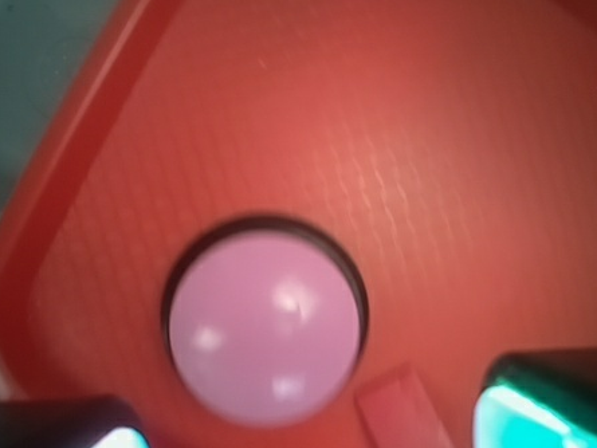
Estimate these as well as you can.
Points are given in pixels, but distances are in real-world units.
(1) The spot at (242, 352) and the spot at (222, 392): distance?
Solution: 1.7cm
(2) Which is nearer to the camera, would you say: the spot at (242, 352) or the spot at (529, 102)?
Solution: the spot at (242, 352)
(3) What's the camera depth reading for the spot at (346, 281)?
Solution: 16.2cm
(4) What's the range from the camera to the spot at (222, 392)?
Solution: 15.8cm
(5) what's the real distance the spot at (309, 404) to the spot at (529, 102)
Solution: 16.9cm
